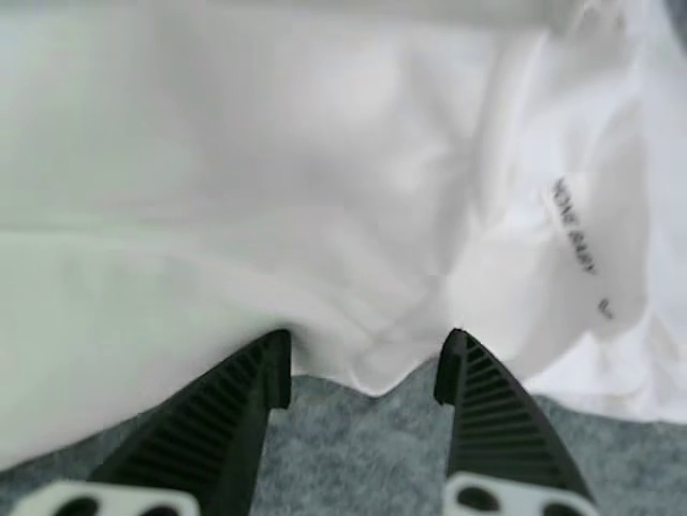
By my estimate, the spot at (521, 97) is 15 cm from the camera.
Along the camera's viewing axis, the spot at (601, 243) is 14 cm out.
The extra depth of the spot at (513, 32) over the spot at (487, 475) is 7 cm.
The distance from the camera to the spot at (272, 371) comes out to 12 cm.
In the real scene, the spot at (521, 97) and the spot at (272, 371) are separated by 11 cm, point to point.
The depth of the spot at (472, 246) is 14 cm.
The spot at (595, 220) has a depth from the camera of 14 cm.
